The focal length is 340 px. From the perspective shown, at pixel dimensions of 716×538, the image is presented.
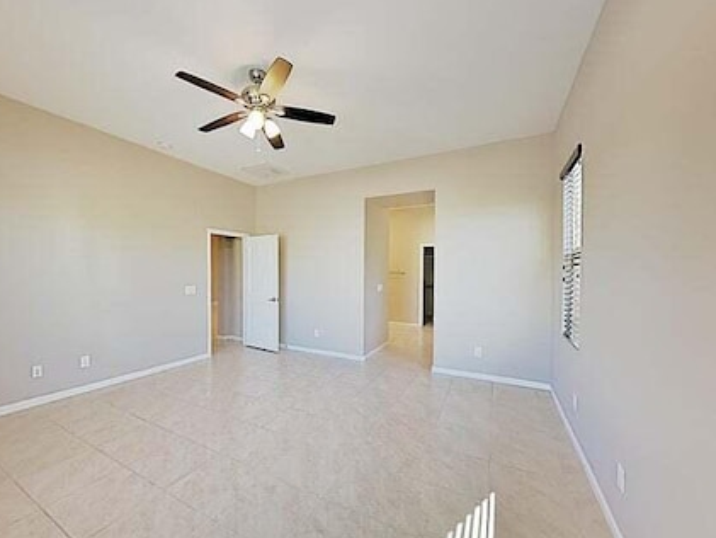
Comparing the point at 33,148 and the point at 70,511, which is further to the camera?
the point at 33,148

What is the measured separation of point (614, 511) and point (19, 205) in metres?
5.18

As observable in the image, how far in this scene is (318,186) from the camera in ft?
18.1

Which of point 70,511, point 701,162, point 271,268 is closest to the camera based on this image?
point 701,162

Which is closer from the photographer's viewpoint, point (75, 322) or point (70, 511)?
point (70, 511)

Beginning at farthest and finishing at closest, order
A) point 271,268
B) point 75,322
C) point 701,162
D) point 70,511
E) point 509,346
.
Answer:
point 271,268, point 509,346, point 75,322, point 70,511, point 701,162

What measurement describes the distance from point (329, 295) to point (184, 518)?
3.83 metres

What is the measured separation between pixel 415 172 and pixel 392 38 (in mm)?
2538

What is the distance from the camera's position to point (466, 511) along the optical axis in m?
2.03

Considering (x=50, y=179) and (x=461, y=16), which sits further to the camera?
(x=50, y=179)

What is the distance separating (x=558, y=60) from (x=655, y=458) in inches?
105

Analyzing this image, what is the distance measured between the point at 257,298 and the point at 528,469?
4.57 meters

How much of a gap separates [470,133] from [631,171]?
2465mm

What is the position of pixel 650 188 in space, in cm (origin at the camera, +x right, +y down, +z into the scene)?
(127, -35, 165)

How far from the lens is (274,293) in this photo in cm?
567

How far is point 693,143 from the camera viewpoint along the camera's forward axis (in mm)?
1319

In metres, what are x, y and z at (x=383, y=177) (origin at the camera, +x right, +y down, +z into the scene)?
(0.32, -1.32, 5.06)

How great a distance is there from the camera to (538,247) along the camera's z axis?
420 cm

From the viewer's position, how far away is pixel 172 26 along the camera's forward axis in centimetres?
218

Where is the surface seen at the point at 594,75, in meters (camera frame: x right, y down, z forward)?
(1.55, -1.28, 2.48)

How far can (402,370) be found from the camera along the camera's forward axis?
4.77m

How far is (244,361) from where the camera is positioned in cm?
502

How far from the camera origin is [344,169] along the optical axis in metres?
5.29
